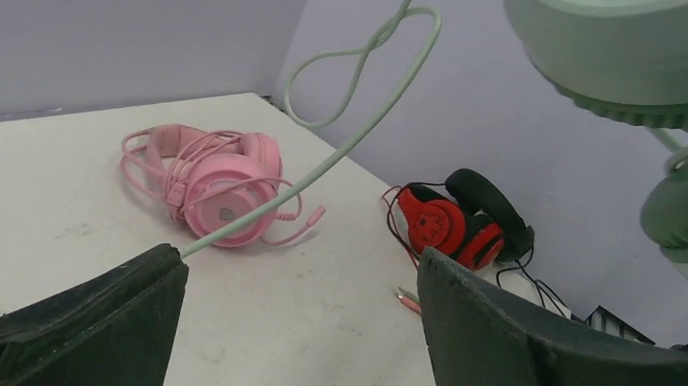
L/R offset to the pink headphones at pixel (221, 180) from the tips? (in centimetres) 9.2 to the left
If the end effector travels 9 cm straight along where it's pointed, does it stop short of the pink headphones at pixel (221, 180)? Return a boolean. true
